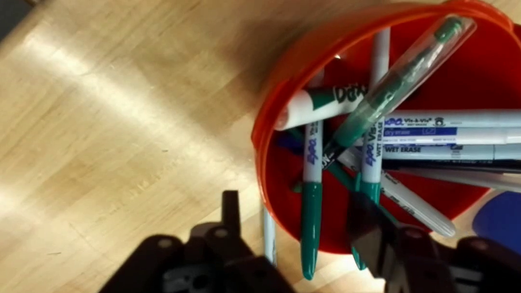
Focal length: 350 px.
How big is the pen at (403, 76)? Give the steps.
True size ≈ 9.0 cm
Edges: (323, 157), (463, 17)
Size in the image = sqrt((463 - 323)^2 + (157 - 17)^2) = 198 px
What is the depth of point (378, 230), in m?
0.132
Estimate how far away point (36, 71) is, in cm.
20.4
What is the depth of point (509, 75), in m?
0.173
